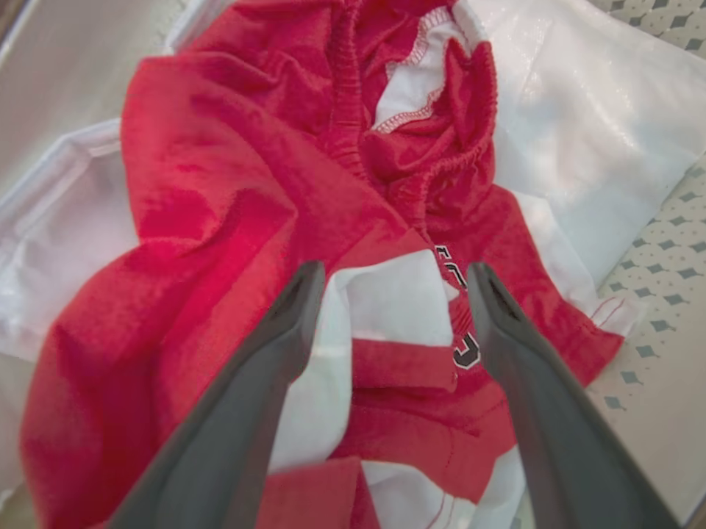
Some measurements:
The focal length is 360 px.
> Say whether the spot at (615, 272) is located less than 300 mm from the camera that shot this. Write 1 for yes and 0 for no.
1
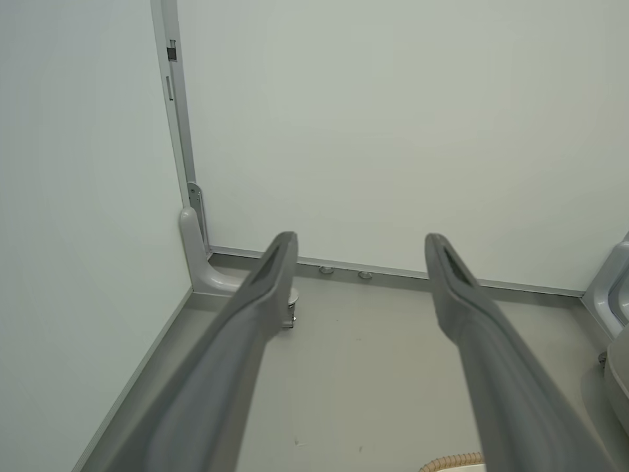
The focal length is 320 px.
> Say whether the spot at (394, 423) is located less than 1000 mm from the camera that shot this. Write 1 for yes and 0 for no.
1
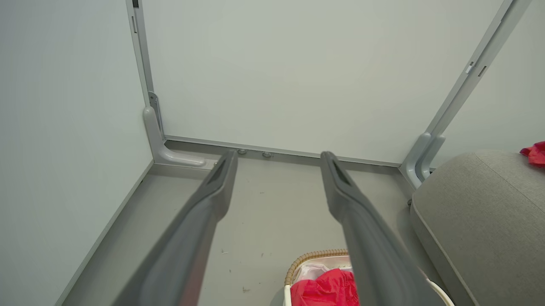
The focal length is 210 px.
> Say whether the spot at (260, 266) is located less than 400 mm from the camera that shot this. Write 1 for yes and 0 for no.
0
